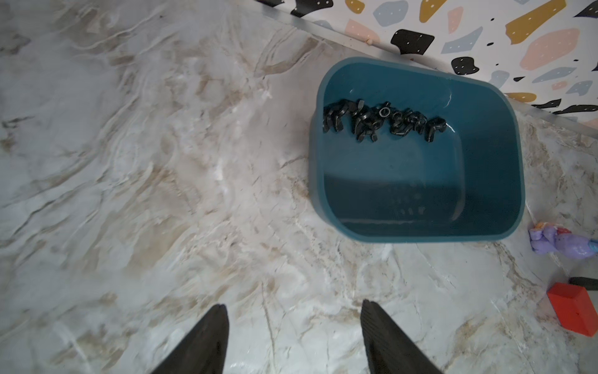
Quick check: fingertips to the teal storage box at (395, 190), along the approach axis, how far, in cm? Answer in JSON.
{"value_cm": 18.0}
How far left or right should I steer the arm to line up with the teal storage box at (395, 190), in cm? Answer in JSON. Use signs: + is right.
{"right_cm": 12.9}
